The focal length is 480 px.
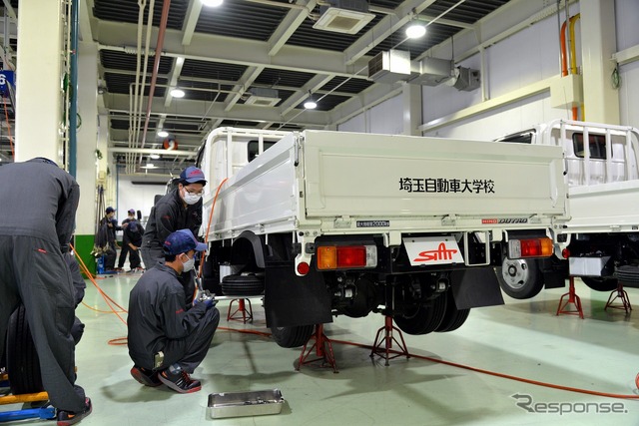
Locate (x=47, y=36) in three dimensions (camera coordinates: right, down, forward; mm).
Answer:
(-2474, -1607, 4371)

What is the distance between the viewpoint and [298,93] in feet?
53.3

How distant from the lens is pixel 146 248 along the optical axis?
462cm

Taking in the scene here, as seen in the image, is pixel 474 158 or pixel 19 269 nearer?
pixel 19 269

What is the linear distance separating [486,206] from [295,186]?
1.44m

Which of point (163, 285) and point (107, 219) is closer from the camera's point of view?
point (163, 285)

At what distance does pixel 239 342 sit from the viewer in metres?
5.16

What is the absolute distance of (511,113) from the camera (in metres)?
10.9

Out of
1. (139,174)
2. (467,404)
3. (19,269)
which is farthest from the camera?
(139,174)

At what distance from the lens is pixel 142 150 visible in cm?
2045

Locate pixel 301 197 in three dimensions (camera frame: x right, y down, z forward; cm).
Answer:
(-11, -10, 297)

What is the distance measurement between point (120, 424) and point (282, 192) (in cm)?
175

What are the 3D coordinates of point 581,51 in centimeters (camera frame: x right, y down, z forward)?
(496, -306, 910)

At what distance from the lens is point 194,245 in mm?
3695

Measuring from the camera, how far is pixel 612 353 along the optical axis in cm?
435

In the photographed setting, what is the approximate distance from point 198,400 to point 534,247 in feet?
8.69

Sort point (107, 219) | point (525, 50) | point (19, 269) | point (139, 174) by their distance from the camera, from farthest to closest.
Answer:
point (139, 174) > point (107, 219) > point (525, 50) > point (19, 269)

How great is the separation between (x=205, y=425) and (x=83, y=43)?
34.5ft

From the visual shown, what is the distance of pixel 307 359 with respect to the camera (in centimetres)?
433

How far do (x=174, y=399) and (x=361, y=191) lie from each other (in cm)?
195

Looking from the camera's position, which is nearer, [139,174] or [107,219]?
[107,219]

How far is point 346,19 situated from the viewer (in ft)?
28.9

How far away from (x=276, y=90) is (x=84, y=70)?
5426 mm
